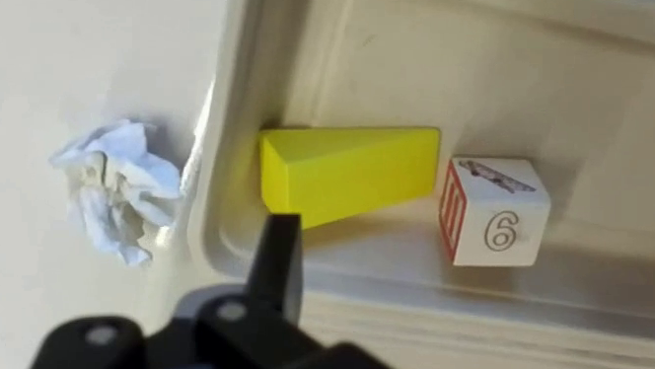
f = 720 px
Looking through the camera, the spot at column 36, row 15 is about 236 millimeters away.
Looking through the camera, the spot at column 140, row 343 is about 109 millimeters away.
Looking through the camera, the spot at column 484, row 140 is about 269 millimeters away.
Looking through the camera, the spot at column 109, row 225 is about 246 millimeters away.
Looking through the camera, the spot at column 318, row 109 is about 257 millimeters away.
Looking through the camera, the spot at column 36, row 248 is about 282 millimeters away.
